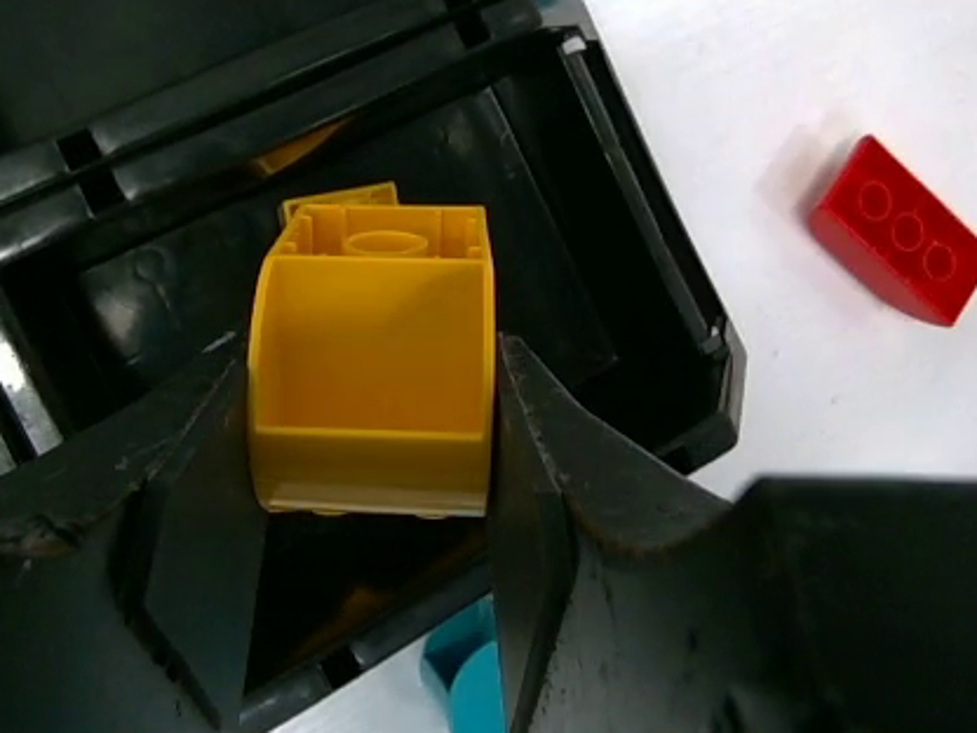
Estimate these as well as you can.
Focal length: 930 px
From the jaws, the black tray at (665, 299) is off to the right as seen in the photo.
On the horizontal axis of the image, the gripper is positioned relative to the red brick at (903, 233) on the left.
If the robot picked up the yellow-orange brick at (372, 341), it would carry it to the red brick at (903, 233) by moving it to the right in the frame.
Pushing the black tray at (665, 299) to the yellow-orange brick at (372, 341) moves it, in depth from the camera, closer
